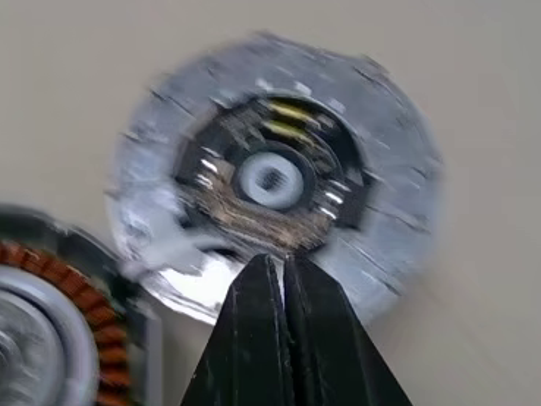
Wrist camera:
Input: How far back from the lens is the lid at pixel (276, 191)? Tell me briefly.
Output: Close to 5.6in.
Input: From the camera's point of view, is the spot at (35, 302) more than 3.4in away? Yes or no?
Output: yes
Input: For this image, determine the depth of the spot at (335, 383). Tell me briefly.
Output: About 2.7in from the camera.
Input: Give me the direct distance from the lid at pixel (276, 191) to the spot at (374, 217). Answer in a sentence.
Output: It's about 1.0in.
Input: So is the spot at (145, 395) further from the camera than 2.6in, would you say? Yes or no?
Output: yes
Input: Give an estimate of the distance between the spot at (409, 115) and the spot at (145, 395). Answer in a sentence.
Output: I get 3.7in.
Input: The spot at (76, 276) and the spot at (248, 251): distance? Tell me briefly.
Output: Approximately 1.6in.
